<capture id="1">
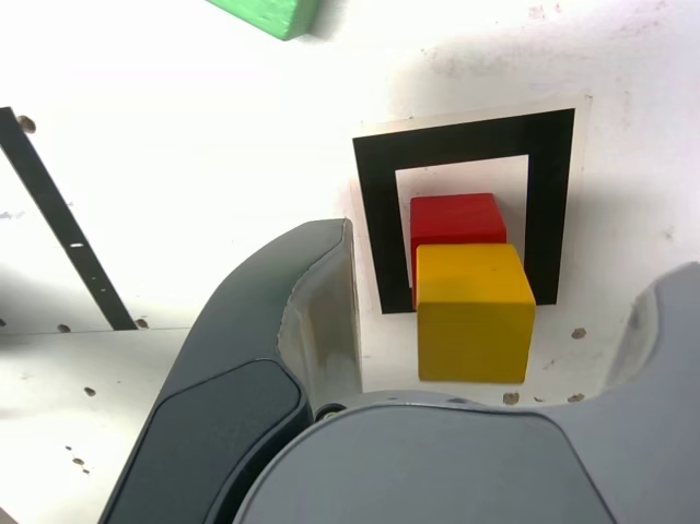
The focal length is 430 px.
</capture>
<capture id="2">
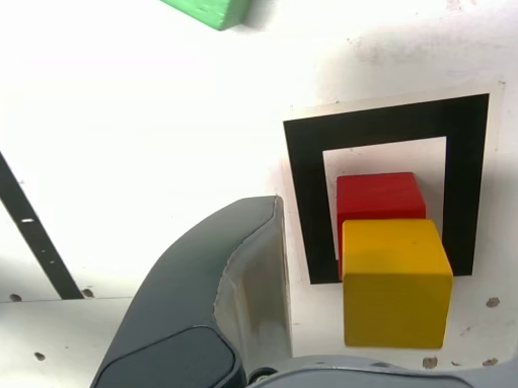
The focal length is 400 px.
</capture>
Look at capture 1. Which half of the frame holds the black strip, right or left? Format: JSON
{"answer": "left"}
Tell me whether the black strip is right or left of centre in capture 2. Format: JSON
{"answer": "left"}
